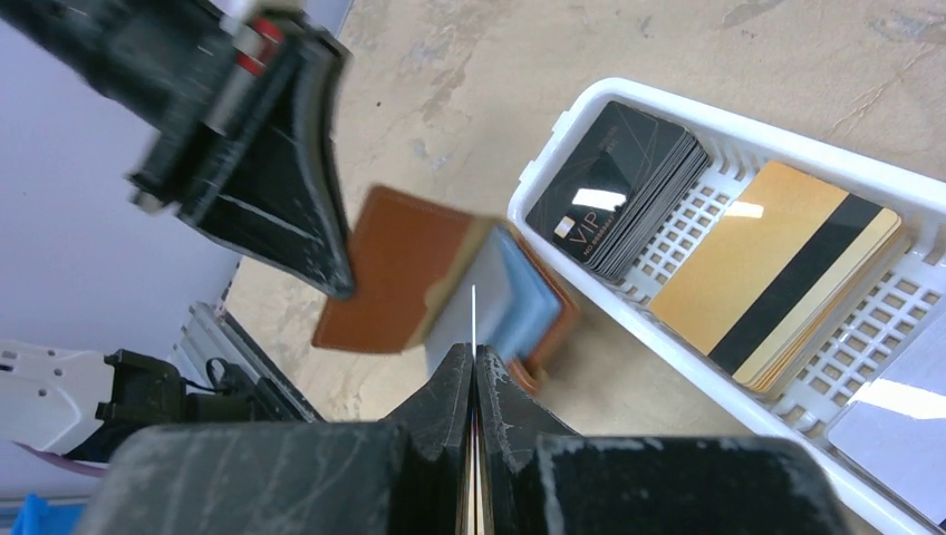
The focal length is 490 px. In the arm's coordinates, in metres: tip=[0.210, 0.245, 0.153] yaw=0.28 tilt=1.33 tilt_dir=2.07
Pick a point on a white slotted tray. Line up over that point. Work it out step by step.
White slotted tray: pixel (743, 142)
Spot straight below the gripper: (660, 414)
Error right in the picture ≈ 0.073 m
Error up in the picture ≈ 0.108 m
Picture right, in the arm's axes = (cos(yaw), sin(yaw)) = (cos(0.28), sin(0.28)) = (0.961, 0.276)
Picture up, in the arm's axes = (-sin(yaw), cos(yaw)) = (-0.276, 0.961)
Move = error right × picture right + error up × picture up = 0.073 × (0.961, 0.276) + 0.108 × (-0.276, 0.961) = (0.040, 0.124) m
New position = tip + move = (0.210, 0.245) + (0.040, 0.124) = (0.250, 0.369) m
Distance to move = √(0.040² + 0.124²) = 0.130 m
Already lined up (within 0.02 m)? 0.130 ≥ 0.02, so no
